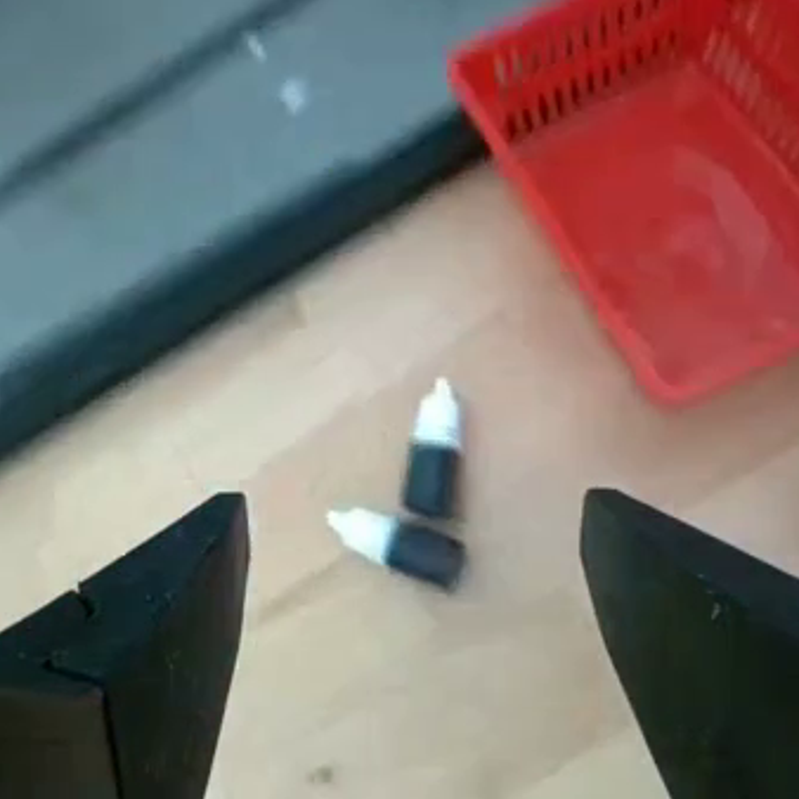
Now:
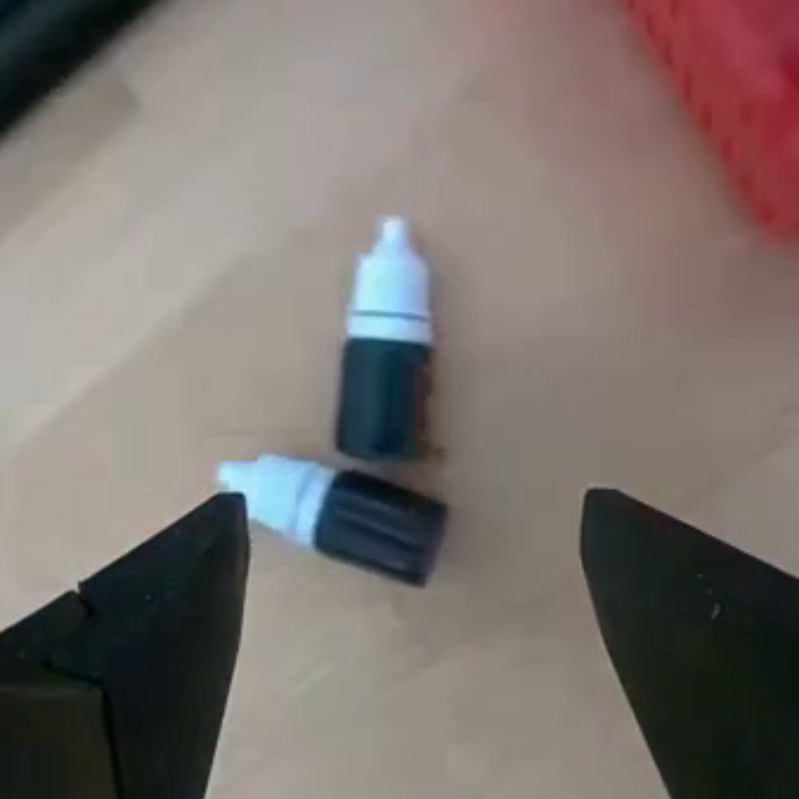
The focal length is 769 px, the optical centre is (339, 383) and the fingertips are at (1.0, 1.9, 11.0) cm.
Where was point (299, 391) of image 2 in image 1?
[380, 478]
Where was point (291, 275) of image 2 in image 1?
[381, 412]
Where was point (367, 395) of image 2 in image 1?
[423, 476]
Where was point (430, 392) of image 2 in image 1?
[460, 479]
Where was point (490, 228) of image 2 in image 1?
[497, 392]
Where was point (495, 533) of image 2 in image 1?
[497, 567]
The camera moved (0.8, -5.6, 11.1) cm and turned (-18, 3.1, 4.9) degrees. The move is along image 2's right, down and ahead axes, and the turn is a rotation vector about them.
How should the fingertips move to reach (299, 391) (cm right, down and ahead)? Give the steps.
In image 1: (380, 478)
Lens distortion: small
Corrected for the turn = (380, 478) rotated by (18, -3.1, -4.9) degrees = (336, 232)
Disparity in y = 232 - 391 = -159 px
Pixels from centre = 232 - 383 = -151 px
Depth = (focal length * move down - pixels from centre * move ahead) / disparity = (769 * (-5.6) - (-151) * 11.1) / (-159) = (-4306.4 - (-1676.1)) / (-159) = -2630.3 / (-159) = 16.5 cm
Right of the camera = (x - centre x) * depth / focal length = (299 - 339) * 16.5 / 769 = -0.9 cm
Down from the camera = (y - centre y) * depth / focal length = (391 - 383) * 16.5 / 769 = 0.2 cm
From the fingertips = (right, down, depth) - fingertips = (-0.9, 0.2, 16.5) - (1.0, 1.9, 11.0) = (-1.9, -1.7, 5.5) cm
Is that point where the fingertips would close? no
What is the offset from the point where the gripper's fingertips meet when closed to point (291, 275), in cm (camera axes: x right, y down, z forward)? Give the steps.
In image 1: (381, 412)
Lens distortion: small
Corrected for the turn = (381, 412) rotated by (18, -3.1, -4.9) degrees = (332, 163)
Disparity in y = 163 - 275 = -112 px
Pixels from centre = 163 - 383 = -220 px
Depth = (focal length * move down - pixels from centre * move ahead) / disparity = (769 * (-5.6) - (-220) * 11.1) / (-112) = (-4306.4 - (-2442)) / (-112) = -1864.4 / (-112) = 16.6 cm
Right of the camera = (x - centre x) * depth / focal length = (291 - 339) * 16.6 / 769 = -1.0 cm
Down from the camera = (y - centre y) * depth / focal length = (275 - 383) * 16.6 / 769 = -2.3 cm
From the fingertips = (right, down, depth) - fingertips = (-1.0, -2.3, 16.6) - (1.0, 1.9, 11.0) = (-2.0, -4.2, 5.6) cm
Is that point where the fingertips would close? no
